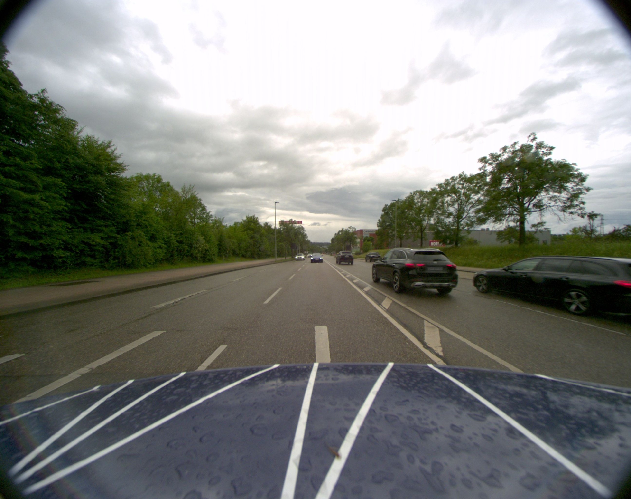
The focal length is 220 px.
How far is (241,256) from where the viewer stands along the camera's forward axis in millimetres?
41504

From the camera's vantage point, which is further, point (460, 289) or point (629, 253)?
point (629, 253)

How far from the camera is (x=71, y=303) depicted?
7.30 metres

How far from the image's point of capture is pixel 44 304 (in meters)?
7.23

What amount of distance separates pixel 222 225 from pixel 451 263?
39.3 m

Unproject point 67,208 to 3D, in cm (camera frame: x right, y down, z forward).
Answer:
(-1504, -262, 1336)

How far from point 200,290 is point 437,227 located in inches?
1182

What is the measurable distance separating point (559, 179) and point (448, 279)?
1930 centimetres

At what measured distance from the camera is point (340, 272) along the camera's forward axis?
17320 mm

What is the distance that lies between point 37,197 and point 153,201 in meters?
12.1

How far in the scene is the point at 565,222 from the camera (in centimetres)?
1707

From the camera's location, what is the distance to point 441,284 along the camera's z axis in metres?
5.79

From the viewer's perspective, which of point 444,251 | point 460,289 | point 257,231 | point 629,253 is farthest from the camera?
point 257,231

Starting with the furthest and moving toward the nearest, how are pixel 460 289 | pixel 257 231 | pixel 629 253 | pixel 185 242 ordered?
pixel 257 231 > pixel 185 242 > pixel 629 253 > pixel 460 289

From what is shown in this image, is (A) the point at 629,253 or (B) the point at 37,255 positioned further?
(A) the point at 629,253

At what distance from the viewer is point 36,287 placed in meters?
10.3

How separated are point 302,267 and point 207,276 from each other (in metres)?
9.34

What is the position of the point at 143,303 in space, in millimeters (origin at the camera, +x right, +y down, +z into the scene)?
(-5961, 1791, 7648)

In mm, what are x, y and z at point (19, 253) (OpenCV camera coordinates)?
(-14571, 73, 10843)

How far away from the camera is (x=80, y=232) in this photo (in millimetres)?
13908

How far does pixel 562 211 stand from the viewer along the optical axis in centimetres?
1914

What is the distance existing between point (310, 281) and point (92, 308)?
8.74 meters

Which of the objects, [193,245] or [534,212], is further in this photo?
[193,245]
